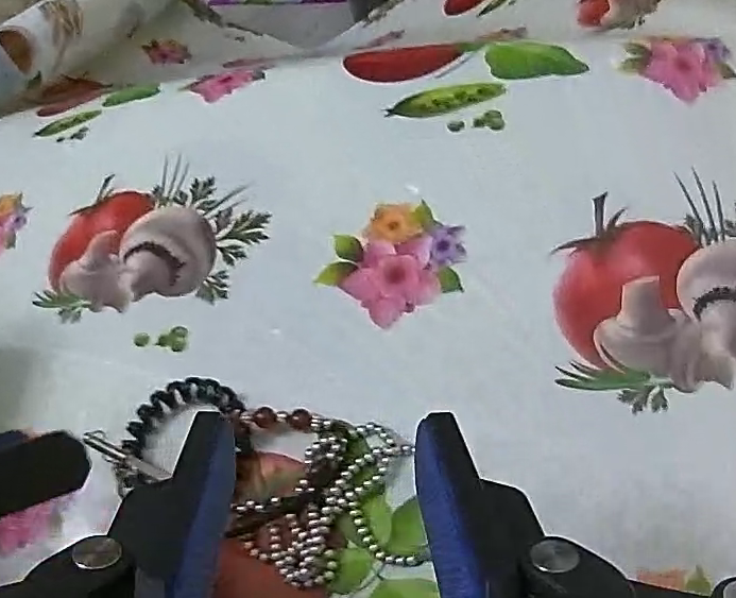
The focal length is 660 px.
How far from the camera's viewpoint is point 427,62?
0.310m

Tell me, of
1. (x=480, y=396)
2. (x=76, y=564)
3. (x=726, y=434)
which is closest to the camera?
(x=76, y=564)

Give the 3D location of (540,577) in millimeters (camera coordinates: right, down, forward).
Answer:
(23, 36, 78)

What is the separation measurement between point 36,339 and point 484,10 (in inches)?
16.02

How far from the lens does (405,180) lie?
0.903 feet

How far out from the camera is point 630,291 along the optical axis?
22.6cm

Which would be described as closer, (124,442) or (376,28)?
(124,442)

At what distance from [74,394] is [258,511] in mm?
102

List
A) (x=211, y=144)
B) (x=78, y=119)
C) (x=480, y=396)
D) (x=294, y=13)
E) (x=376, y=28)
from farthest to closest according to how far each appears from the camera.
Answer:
(x=294, y=13), (x=376, y=28), (x=78, y=119), (x=211, y=144), (x=480, y=396)

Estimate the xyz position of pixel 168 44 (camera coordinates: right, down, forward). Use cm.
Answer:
(-21.5, -27.8, 65.1)

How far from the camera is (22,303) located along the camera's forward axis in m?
0.296

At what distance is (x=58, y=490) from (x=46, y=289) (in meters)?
0.157

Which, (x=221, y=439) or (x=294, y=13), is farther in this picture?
(x=294, y=13)

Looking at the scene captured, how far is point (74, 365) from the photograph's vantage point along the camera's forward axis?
26.5cm

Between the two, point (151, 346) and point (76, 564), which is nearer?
point (76, 564)

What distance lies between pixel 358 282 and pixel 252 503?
95mm

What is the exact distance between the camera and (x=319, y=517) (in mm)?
207

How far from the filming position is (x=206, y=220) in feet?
0.955

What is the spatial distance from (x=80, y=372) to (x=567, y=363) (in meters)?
0.198

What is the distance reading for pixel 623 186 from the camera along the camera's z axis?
0.247 metres

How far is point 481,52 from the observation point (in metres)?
0.302

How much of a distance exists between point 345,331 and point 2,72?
385 millimetres

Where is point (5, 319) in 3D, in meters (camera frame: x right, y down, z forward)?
(-0.182, 0.012, 0.294)
